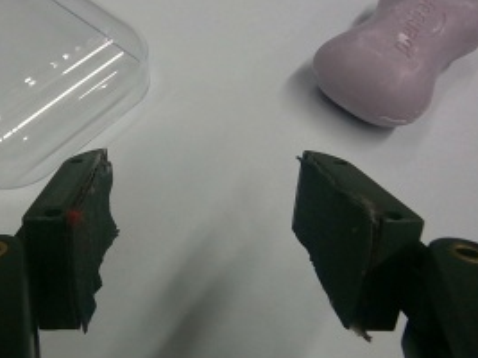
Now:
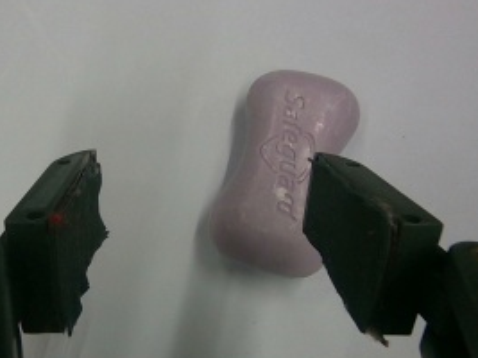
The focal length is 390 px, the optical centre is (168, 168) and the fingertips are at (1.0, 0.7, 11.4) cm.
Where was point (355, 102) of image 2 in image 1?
out of view
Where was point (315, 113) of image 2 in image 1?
[453, 2]
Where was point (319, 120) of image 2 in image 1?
[455, 8]
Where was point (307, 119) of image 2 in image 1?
[443, 2]
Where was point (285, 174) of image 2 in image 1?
[410, 28]
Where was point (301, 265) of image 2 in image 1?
[401, 108]
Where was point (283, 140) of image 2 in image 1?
[416, 8]
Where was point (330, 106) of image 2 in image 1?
[468, 3]
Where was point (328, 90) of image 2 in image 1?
out of view
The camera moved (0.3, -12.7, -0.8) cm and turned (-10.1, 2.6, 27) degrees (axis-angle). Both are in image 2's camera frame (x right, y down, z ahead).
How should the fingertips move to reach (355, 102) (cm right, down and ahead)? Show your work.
In image 1: out of view, so can't triangulate
Depth by eye ≈ 17.3 cm
Right of the camera = (x - centre x) * depth / focal length = (355 - 168) * 17.3 / 390 = 8.3 cm
Down from the camera = (y - centre y) * depth / focal length = (102 - 168) * 17.3 / 390 = -2.9 cm
Offset = (right, down, depth) - fingertips = (8.3, -2.9, 17.3) - (1.0, 0.7, 11.4) = (7.3, -3.6, 5.9) cm
Would the fingertips close on that exact spot? no
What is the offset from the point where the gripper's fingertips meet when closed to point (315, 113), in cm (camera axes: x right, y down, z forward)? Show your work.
In image 1: (453, 2)
Lens distortion: small
Without the rotation = (453, 2) rotated by (10.1, -2.6, -27) degrees = (329, -203)
Parallax in y = -203 - 113 = -316 px
Pixels from centre = -203 - 168 = -371 px
Depth = (focal length * move down - pixels from centre * move ahead) / parallax = (390 * (-12.7) - (-371) * (-0.8)) / (-316) = (-4953 - 296.8) / (-316) = -5249.8 / (-316) = 16.6 cm
Right of the camera = (x - centre x) * depth / focal length = (315 - 168) * 16.6 / 390 = 6.3 cm
Down from the camera = (y - centre y) * depth / focal length = (113 - 168) * 16.6 / 390 = -2.3 cm
Offset = (right, down, depth) - fingertips = (6.3, -2.3, 16.6) - (1.0, 0.7, 11.4) = (5.3, -3.0, 5.2) cm
Would the fingertips close on that exact spot? no
